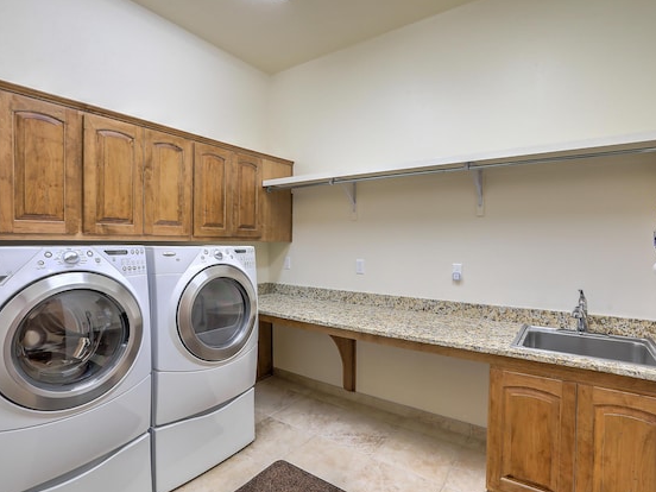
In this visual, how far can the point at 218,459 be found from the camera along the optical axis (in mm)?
2019

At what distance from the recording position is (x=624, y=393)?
1.36 meters

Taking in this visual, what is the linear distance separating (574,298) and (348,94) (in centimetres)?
221

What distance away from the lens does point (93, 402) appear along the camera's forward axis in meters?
1.50

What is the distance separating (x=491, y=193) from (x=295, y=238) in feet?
5.60

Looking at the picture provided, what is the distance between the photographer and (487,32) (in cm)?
222

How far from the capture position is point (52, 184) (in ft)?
5.89

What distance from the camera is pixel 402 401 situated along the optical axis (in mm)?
2587

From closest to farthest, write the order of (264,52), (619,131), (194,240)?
(619,131) → (194,240) → (264,52)

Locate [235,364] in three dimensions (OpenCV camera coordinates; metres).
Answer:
(-0.55, 0.72, 2.09)

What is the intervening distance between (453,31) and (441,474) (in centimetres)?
282

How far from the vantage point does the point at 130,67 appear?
7.94 ft

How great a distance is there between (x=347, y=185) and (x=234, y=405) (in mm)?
1779

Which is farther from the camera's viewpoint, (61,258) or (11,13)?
(11,13)

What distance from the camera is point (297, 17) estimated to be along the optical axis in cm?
249

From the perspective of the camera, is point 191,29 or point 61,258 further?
point 191,29

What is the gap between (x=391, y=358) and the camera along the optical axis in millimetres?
2639

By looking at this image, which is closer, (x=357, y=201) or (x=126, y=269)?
(x=126, y=269)

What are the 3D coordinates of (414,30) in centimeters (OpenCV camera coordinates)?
(64, -159, 252)

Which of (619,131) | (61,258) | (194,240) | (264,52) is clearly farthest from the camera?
(264,52)

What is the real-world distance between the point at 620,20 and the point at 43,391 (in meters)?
3.27

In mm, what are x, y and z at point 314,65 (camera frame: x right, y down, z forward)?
(-116, -1602, 3075)

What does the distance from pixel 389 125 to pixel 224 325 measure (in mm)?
1881
